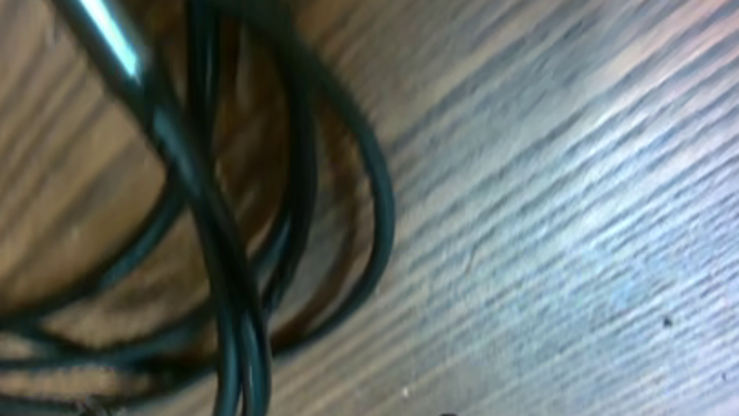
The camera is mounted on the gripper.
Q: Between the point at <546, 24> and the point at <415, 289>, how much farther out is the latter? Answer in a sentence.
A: Taking the point at <546, 24> as the reference, the point at <415, 289> is farther away by 20mm.
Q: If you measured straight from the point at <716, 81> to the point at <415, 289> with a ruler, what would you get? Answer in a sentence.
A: distance from the point at <716, 81> to the point at <415, 289> is roughly 61mm
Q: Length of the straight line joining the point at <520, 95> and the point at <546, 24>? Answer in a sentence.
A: The actual distance between the point at <520, 95> and the point at <546, 24> is close to 12mm.
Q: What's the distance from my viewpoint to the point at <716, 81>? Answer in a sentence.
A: The point at <716, 81> sits 104mm from the camera.
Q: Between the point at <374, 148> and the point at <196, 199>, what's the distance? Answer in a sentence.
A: Between the point at <374, 148> and the point at <196, 199>, the distance is 32mm.
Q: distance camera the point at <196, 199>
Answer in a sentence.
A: In camera coordinates, the point at <196, 199> has a depth of 99mm.
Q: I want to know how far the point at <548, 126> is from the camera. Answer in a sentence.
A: By my estimate, the point at <548, 126> is 106mm from the camera.
